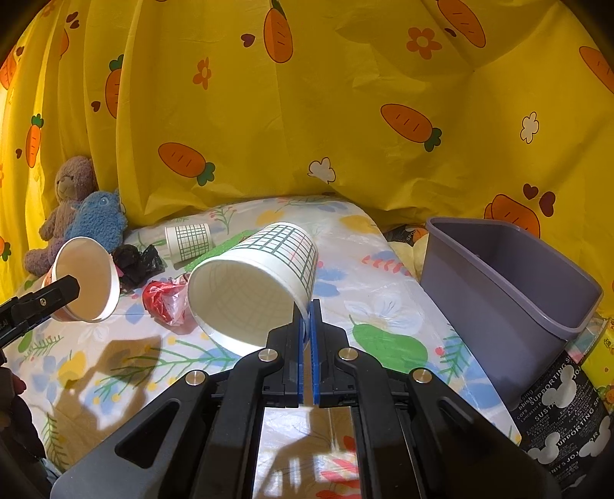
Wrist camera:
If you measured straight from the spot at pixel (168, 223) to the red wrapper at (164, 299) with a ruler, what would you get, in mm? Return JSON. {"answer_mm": 359}
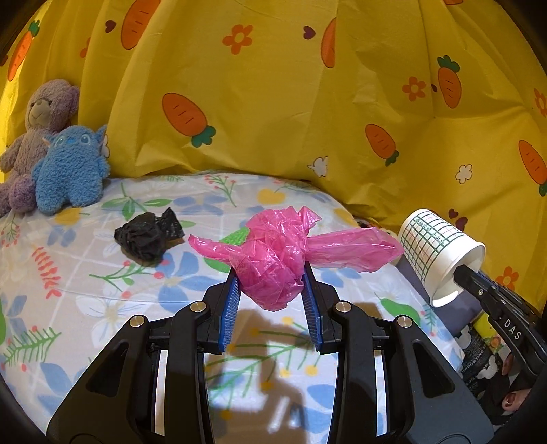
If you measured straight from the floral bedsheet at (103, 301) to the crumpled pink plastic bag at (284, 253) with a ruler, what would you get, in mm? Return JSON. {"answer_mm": 227}
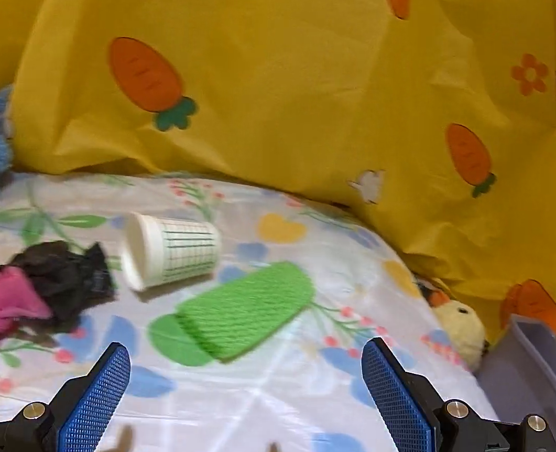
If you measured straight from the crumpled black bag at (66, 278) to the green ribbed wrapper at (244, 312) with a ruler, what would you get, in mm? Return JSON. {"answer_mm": 139}
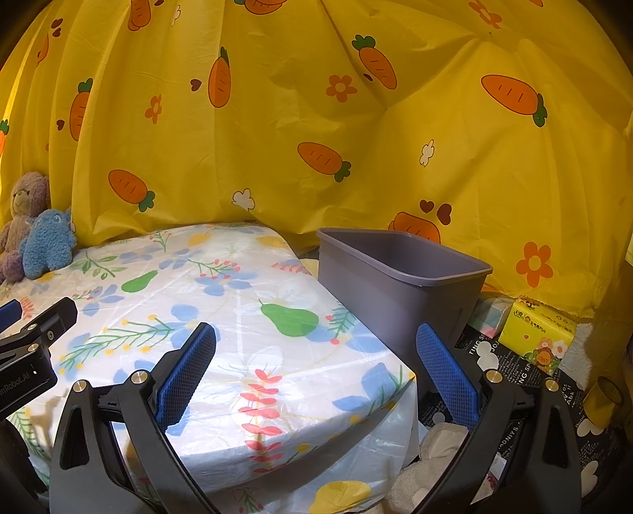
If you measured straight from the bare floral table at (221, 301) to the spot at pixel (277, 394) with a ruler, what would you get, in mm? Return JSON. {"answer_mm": 183}
